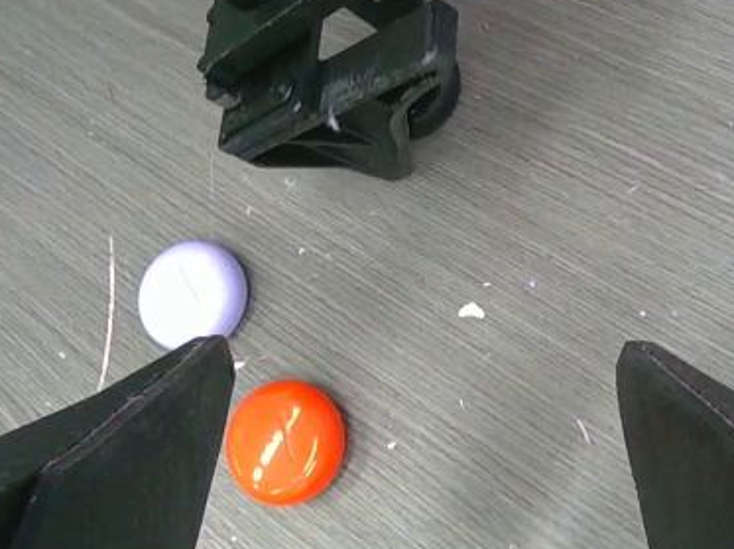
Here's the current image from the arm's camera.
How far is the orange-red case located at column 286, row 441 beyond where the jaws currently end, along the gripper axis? Roughly 5.8cm ahead of the tips.
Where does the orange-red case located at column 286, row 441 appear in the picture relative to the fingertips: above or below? In the picture, the orange-red case located at column 286, row 441 is below the fingertips.
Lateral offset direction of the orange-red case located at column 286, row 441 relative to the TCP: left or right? Easy: left.
